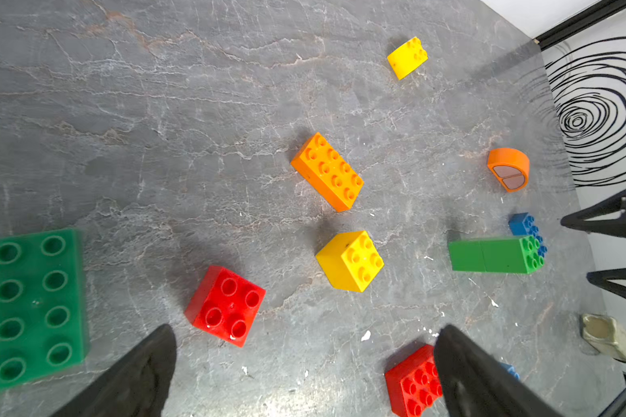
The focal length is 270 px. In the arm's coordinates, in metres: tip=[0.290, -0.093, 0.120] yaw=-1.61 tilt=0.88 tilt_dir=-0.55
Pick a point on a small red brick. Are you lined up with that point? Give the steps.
Small red brick: at (225, 304)
Where the gripper would land if lowered straight down: (244, 306)
Offset right in the image ≈ -0.010 m
Offset up in the image ≈ 0.002 m
Image right, in the arm's axes = (cos(yaw), sin(yaw)) = (cos(-1.61), sin(-1.61)) = (-0.039, -0.999)
Image up, in the arm's axes = (-sin(yaw), cos(yaw)) = (0.999, -0.039)
Move = offset right * image right + offset up * image up = -0.010 * (-0.039, -0.999) + 0.002 * (0.999, -0.039) = (0.002, 0.010) m
New position = tip + move = (0.290, -0.093) + (0.002, 0.010) = (0.292, -0.083) m
Distance to move = sqrt(0.002^2 + 0.010^2) = 0.010 m
Lined up (within 0.02 m)? 0.010 < 0.02, so yes
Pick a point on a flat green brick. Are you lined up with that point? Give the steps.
Flat green brick: at (37, 309)
Where the gripper would land if lowered straight down: (244, 306)
Offset right in the image ≈ -0.093 m
Offset up in the image ≈ 0.003 m
Image right, in the arm's axes = (cos(yaw), sin(yaw)) = (cos(-1.61), sin(-1.61)) = (-0.039, -0.999)
Image up, in the arm's axes = (-sin(yaw), cos(yaw)) = (0.999, -0.039)
Move = offset right * image right + offset up * image up = -0.093 * (-0.039, -0.999) + 0.003 * (0.999, -0.039) = (0.007, 0.093) m
New position = tip + move = (0.290, -0.093) + (0.007, 0.093) = (0.297, 0.000) m
Distance to move = sqrt(0.007^2 + 0.093^2) = 0.093 m
Lined up (within 0.02 m)? 0.093 >= 0.02, so no
